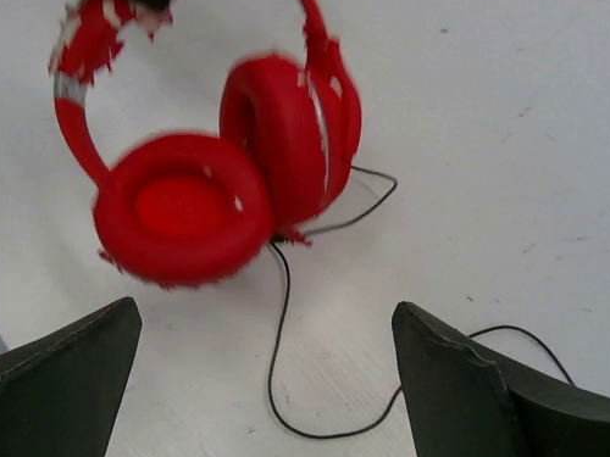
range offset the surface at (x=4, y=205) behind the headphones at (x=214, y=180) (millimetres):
161
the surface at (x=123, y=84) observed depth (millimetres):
446
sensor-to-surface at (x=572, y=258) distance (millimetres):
391
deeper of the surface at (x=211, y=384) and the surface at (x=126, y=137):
surface at (x=126, y=137)
